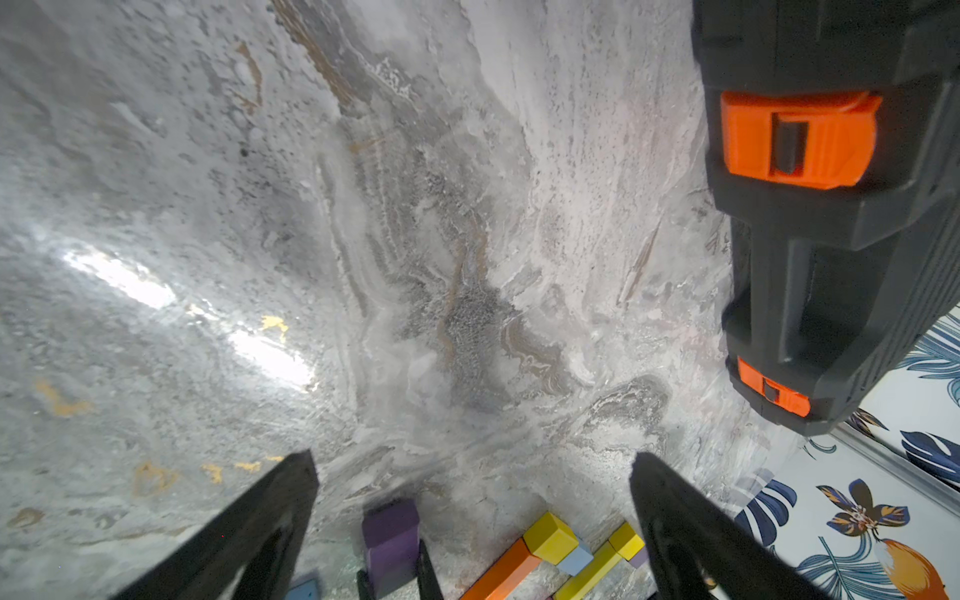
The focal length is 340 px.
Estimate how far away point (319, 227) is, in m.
0.118
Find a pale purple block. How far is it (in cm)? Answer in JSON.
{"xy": [391, 528], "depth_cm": 18.9}
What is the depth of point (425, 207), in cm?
13.1
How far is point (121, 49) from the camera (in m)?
0.082
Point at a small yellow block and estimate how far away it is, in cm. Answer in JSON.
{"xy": [551, 540], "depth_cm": 28.3}
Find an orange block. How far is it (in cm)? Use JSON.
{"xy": [515, 565], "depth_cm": 27.9}
